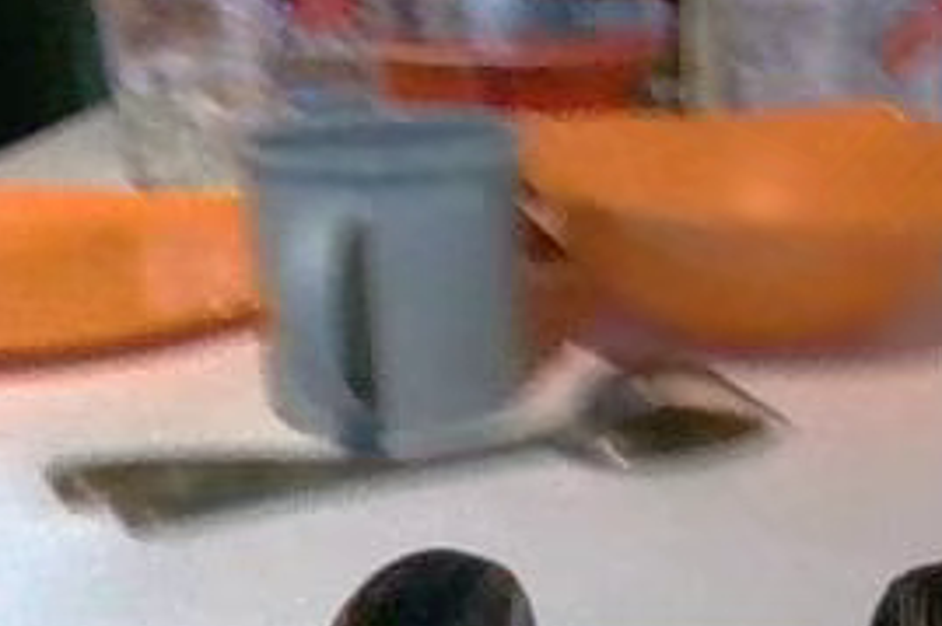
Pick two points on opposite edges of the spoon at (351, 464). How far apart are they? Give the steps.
Actual span ~ 18.9 cm
Edge pixels: (80, 508), (757, 399)
Span in pixels = sqrt((757 - 80)**2 + (508 - 399)**2) = 686 px
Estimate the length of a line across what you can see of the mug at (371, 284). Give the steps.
Actual span ~ 6.7 cm
Edge pixels: (269, 289), (517, 279)
Span in pixels = sqrt((517 - 269)**2 + (289 - 279)**2) = 248 px
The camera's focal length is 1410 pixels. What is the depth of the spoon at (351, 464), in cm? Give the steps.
Distance from the camera = focal length * actual span / span in pixels = 1410 * 18.9 / 686 = 38.8 cm
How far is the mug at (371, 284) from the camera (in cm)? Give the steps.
Distance from the camera = focal length * actual span / span in pixels = 1410 * 6.7 / 248 = 38.1 cm
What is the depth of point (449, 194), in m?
0.366
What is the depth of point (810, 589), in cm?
31.1
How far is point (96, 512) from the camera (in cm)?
35.2
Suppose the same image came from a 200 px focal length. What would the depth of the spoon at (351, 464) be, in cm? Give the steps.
Distance from the camera = focal length * actual span / span in pixels = 200 * 18.9 / 686 = 5.5 cm
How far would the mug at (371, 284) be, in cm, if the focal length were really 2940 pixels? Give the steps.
Distance from the camera = focal length * actual span / span in pixels = 2940 * 6.7 / 248 = 79.4 cm
